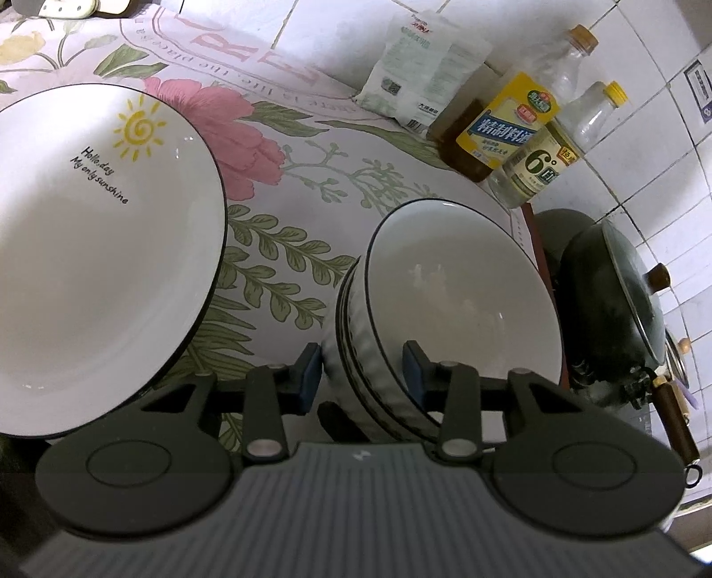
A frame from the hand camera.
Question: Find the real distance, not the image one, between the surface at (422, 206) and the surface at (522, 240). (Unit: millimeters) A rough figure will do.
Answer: 325 millimetres

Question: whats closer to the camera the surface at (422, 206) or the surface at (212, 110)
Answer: The surface at (422, 206)

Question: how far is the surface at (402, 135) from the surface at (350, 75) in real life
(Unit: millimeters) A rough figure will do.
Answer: 111 millimetres

